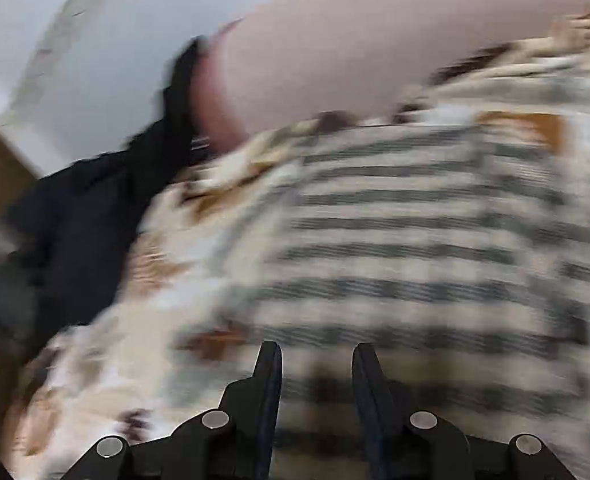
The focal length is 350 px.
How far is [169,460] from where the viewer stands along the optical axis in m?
0.060

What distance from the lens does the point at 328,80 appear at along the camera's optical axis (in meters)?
0.469

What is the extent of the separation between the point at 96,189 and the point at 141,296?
22.4 cm

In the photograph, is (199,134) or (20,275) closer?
(199,134)

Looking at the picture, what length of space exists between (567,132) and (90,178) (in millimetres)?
717

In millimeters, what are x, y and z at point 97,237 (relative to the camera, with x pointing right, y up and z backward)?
(-331, 7, -523)

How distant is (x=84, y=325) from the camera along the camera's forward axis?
1.784 ft

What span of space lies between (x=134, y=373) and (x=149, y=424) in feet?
0.279

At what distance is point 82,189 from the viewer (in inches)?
22.20

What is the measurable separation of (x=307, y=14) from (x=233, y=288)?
402mm

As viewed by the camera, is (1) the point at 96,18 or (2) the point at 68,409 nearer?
(2) the point at 68,409

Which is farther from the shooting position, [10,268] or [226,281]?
[10,268]

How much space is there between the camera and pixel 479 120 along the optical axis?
0.323 metres

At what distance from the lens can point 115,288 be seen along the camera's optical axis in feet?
1.711

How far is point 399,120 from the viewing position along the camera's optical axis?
420 millimetres

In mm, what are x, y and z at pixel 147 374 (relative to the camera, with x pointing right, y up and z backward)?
(-170, -150, -355)

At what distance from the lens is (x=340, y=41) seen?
43.6 cm
